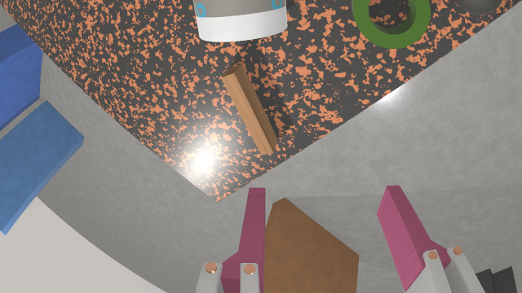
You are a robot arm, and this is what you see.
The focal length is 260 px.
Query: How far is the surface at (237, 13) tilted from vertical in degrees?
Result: 73
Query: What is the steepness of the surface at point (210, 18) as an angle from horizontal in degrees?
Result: 17
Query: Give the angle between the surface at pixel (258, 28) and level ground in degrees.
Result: 38
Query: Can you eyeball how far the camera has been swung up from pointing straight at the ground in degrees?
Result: 43
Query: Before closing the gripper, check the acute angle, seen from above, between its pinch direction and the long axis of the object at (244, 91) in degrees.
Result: 67
